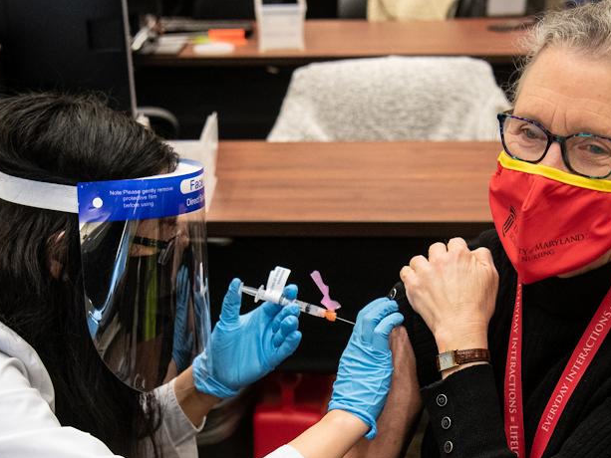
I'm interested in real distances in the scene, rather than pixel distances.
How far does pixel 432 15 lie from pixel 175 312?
3.68 m

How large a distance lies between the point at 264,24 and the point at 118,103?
1.56 meters

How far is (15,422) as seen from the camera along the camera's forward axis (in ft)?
3.83

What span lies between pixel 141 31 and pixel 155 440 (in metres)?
2.55

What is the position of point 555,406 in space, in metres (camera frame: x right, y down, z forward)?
(0.38, 0.27, 1.30)

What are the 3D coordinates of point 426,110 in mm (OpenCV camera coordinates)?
(431, -425, 3073)

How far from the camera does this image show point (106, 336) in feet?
4.51

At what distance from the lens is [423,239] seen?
2294 millimetres

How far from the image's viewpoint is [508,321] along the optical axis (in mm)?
1418

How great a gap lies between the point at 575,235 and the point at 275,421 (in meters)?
1.26

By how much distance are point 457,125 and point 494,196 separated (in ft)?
5.78

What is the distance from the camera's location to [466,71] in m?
3.08

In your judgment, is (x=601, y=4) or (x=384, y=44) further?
(x=384, y=44)

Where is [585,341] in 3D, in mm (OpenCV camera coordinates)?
(423, 169, 1297)

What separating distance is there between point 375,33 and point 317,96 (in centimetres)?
131

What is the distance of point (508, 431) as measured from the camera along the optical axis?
4.40 ft

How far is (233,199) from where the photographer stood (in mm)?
2387

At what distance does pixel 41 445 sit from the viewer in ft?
3.81

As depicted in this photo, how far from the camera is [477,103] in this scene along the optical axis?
9.99 ft

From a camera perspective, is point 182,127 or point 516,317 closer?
point 516,317

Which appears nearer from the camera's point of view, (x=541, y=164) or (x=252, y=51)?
(x=541, y=164)

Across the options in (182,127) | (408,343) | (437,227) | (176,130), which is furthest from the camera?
(182,127)

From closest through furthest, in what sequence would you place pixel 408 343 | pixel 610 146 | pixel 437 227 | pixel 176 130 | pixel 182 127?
pixel 610 146 < pixel 408 343 < pixel 437 227 < pixel 176 130 < pixel 182 127
